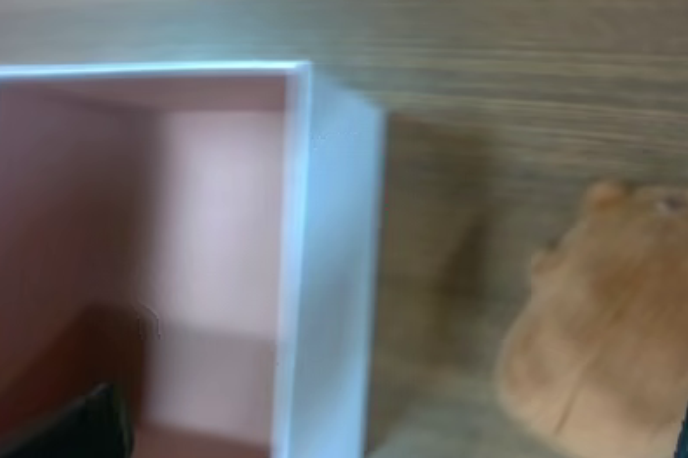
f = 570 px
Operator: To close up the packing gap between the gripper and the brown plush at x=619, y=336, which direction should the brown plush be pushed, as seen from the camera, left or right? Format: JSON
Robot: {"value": "left"}
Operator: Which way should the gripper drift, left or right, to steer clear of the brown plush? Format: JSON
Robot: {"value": "left"}
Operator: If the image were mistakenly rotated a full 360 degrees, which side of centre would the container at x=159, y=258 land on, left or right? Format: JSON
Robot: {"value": "left"}
